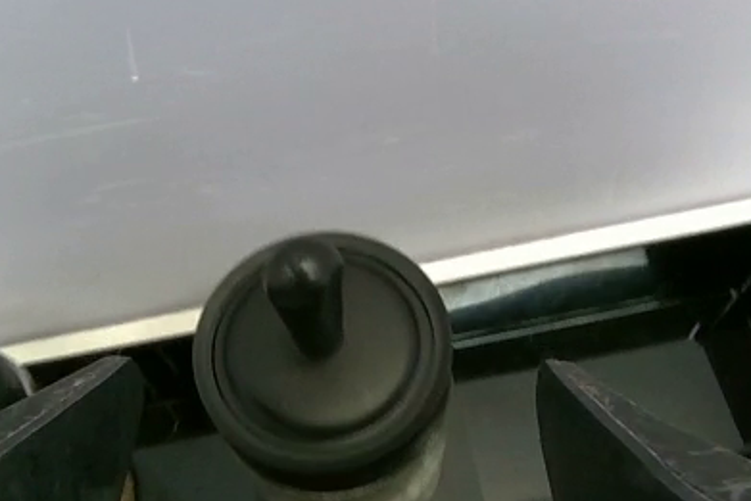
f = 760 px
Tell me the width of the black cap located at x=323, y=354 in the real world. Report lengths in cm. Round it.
Around 6 cm.

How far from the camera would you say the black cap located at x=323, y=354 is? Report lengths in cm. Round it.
Around 17 cm.

